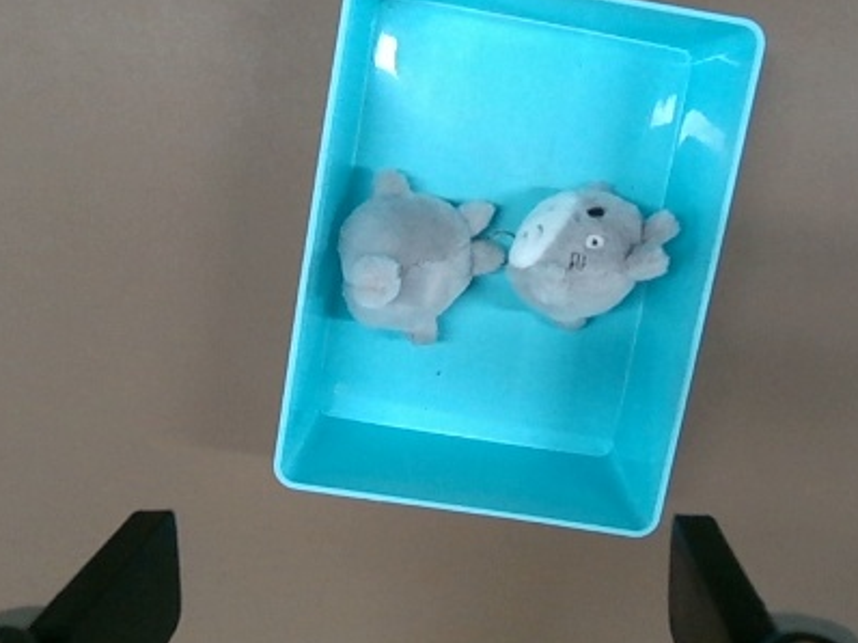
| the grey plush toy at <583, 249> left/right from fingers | right 8 centimeters |
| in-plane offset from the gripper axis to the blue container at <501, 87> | right 3 centimeters and up 14 centimeters |
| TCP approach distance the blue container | 43 centimeters |
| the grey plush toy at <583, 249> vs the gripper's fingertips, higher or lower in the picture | higher |
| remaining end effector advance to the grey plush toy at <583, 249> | 36 centimeters |
